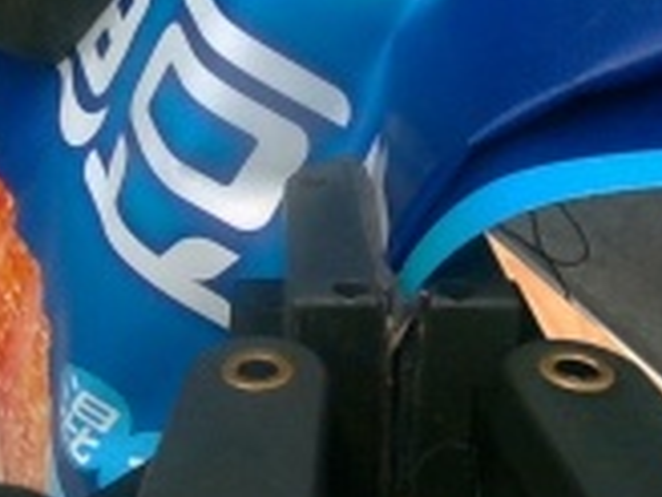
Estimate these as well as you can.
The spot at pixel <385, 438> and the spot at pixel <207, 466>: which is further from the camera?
spot at pixel <385, 438>
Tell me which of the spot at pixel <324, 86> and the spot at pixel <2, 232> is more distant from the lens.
spot at pixel <2, 232>
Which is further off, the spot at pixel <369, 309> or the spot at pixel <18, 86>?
spot at pixel <18, 86>
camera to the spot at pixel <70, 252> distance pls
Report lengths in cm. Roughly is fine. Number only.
14
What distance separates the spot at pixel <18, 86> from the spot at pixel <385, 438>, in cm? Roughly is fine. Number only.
9
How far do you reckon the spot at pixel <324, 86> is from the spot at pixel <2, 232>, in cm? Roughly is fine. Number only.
8
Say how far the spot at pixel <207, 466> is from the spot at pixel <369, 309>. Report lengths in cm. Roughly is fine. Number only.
2
